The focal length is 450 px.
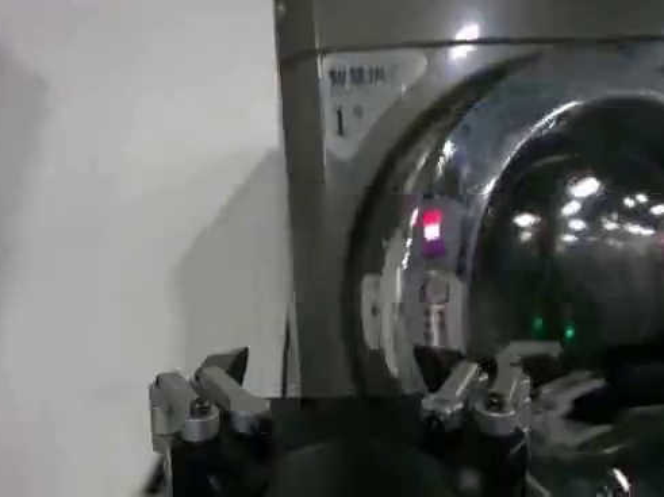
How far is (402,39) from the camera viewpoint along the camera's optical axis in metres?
0.520

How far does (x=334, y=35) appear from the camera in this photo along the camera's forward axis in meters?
0.512

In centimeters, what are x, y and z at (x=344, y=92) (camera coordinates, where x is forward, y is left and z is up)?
(51.1, -1.3, 17.9)

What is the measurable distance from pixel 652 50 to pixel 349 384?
1.841 feet

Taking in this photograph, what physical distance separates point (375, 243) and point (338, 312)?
91 millimetres

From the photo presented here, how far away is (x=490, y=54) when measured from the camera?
537 mm

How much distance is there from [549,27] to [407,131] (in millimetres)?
224

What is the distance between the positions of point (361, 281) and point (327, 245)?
0.059 m

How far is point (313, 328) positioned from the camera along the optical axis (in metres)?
0.527

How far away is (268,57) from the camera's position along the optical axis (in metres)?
1.273

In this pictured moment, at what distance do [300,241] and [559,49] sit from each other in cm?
39.2

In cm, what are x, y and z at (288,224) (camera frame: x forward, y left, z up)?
(53.1, 5.2, 2.8)

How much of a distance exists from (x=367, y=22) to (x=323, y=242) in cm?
25.9

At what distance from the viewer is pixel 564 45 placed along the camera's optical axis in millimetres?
554

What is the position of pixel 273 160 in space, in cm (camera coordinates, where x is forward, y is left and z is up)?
(129.1, 17.0, 25.7)

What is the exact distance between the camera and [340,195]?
0.515 meters

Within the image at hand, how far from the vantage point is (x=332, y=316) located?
524 mm

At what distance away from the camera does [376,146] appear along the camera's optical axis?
517mm
